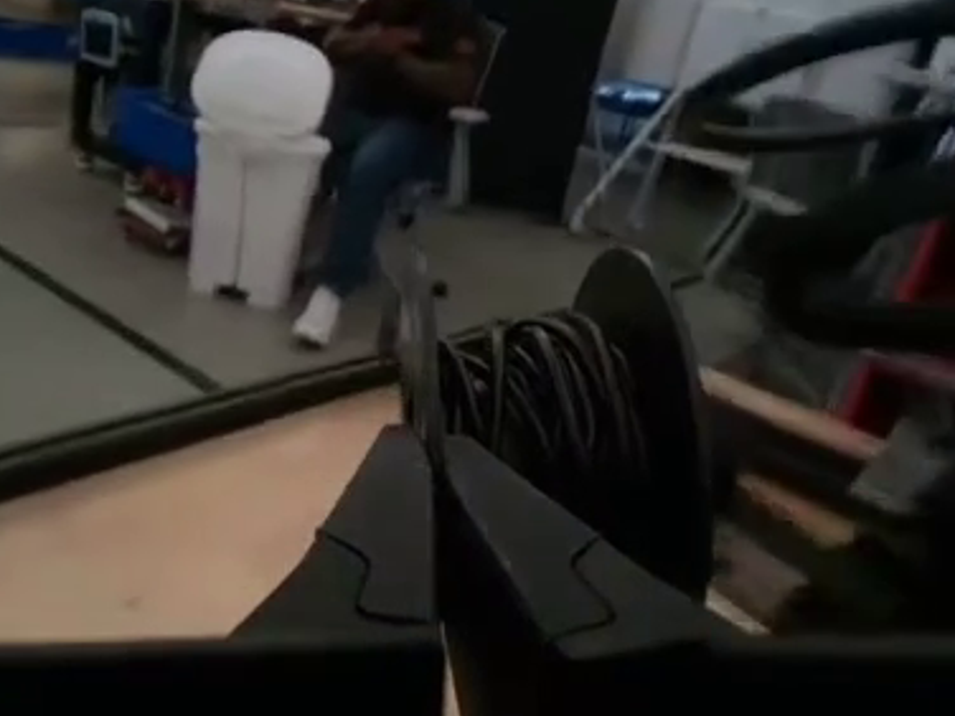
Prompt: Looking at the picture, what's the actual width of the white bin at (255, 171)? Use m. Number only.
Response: 0.398

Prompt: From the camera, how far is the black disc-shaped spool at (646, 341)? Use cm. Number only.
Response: 14.7

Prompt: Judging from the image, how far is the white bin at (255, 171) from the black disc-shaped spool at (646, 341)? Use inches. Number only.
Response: 104.4

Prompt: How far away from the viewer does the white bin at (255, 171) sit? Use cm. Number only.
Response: 270.9

